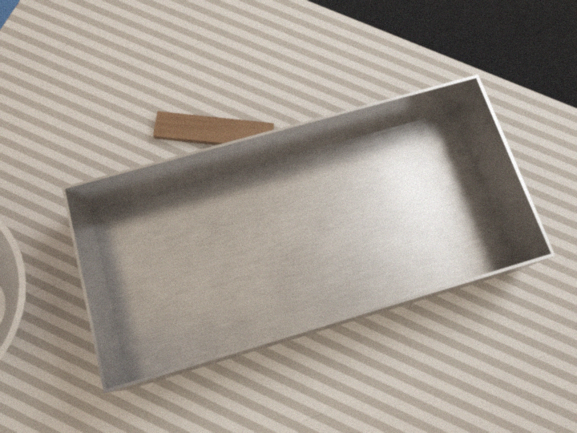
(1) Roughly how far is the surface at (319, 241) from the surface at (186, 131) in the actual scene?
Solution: 6 inches.
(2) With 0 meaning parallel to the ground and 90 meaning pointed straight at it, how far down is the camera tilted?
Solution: 75°.
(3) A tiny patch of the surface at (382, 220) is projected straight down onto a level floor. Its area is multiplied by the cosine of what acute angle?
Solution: 0°.
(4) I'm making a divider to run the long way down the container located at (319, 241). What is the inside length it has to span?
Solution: 13 inches.
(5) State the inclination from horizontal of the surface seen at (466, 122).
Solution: 90°.
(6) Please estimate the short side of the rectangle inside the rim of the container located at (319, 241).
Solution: 6 inches.
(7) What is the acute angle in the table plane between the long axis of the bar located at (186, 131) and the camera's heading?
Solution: 87°.
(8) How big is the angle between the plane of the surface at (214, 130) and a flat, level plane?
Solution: 0°.
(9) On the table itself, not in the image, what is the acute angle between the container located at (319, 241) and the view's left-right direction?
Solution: 17°.
